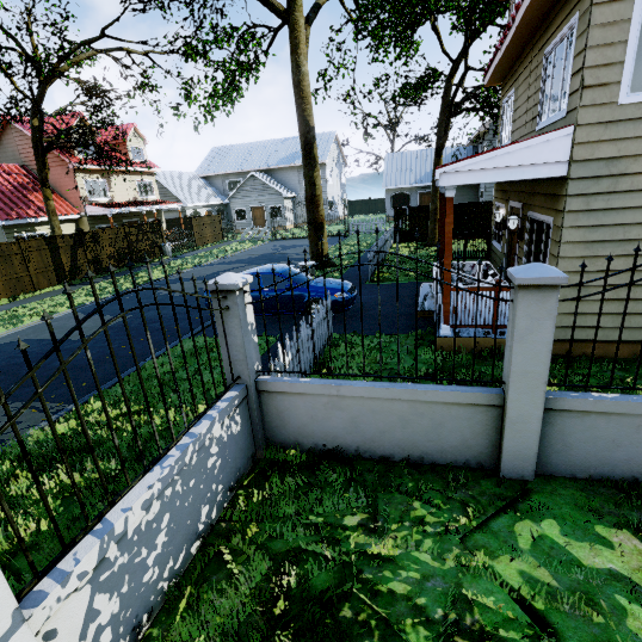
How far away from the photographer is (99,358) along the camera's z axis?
9635mm

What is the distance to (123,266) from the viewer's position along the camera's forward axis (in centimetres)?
2374

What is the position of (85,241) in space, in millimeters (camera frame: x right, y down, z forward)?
(-12923, -4311, 21020)

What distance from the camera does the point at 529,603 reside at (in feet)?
9.74

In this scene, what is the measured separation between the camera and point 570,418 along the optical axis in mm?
4012

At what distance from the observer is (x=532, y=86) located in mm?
8646

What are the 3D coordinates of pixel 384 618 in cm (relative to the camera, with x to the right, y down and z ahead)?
(51, 239, 297)

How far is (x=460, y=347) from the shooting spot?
24.8 ft

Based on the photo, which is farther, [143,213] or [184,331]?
[143,213]

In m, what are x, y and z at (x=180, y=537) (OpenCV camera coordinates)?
(-1.34, 2.08, 3.56)

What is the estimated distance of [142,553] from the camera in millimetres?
3079

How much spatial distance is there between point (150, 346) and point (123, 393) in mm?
464

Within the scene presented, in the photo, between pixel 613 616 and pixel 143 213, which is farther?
pixel 143 213

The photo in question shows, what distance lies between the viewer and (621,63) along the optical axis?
564 cm

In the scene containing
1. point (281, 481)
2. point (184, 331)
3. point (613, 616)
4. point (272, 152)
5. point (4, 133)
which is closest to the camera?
point (613, 616)

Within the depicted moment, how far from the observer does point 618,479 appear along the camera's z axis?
409 cm

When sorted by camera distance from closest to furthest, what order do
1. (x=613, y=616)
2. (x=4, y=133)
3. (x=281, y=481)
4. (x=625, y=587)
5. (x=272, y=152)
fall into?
1. (x=613, y=616)
2. (x=625, y=587)
3. (x=281, y=481)
4. (x=4, y=133)
5. (x=272, y=152)

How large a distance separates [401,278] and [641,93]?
9.05 m

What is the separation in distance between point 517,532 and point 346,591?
1.73 m

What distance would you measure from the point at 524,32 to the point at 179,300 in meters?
13.1

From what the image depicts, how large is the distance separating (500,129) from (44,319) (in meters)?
14.0

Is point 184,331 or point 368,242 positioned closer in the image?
point 184,331

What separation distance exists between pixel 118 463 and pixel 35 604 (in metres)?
3.15
